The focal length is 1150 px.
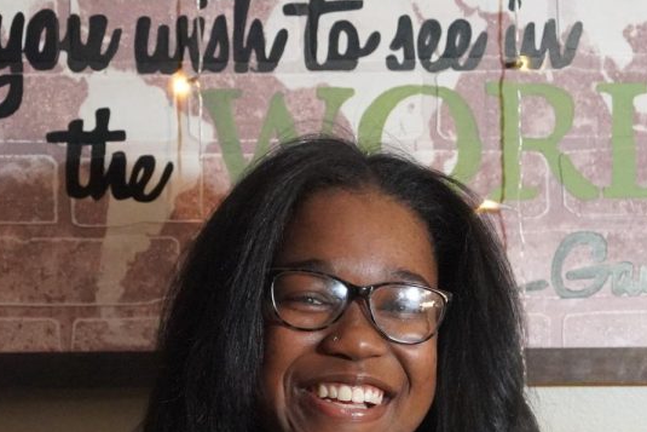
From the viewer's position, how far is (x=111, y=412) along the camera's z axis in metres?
1.32

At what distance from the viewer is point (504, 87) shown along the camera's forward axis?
1356 mm

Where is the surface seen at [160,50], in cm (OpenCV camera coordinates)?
(-19, -19, 133)

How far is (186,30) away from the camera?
133 cm

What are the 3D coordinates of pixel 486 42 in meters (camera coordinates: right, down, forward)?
(0.19, -0.20, 1.36)

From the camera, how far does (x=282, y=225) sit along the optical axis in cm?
102

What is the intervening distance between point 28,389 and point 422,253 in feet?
1.75

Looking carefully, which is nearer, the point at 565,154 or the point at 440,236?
the point at 440,236

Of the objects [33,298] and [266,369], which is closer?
[266,369]

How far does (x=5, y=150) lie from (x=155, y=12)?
0.23 meters

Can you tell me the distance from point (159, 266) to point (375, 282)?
40 centimetres

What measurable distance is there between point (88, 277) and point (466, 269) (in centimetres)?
46

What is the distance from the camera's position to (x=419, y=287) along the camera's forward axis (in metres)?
1.00

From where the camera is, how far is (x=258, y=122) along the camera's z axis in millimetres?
1333

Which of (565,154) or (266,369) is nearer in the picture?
(266,369)

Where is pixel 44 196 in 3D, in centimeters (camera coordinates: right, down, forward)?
(-32, -2, 131)

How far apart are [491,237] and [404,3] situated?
37 cm

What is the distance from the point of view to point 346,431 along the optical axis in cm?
97

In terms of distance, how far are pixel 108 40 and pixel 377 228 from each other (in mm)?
476

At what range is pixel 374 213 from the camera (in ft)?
3.37

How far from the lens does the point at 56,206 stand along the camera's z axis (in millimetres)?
1307
